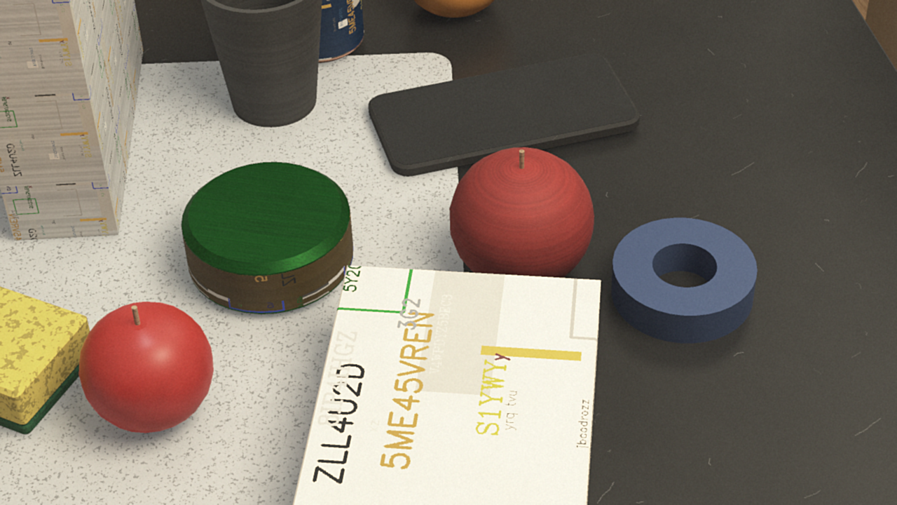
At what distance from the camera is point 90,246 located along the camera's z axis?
0.88m

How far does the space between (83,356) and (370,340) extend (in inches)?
5.13

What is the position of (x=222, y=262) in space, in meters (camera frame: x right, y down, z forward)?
(-0.110, 0.005, 0.822)

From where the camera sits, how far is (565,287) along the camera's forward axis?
0.79 m

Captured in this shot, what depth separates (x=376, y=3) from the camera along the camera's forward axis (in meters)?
1.04

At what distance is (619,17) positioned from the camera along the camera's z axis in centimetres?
102.6

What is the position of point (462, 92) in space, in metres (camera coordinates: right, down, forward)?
(0.008, -0.091, 0.959)

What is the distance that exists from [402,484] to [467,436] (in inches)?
1.48

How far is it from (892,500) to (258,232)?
32.6cm

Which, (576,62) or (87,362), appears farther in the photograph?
(576,62)

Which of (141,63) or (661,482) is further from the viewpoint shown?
(141,63)

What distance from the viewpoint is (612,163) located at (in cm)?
92.5

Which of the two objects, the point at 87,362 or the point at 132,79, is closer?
the point at 87,362

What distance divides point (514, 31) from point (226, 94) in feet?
0.58

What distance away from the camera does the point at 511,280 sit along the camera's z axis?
31.17 inches

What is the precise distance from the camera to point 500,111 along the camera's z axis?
94.6 centimetres

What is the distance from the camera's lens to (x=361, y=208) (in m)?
0.90

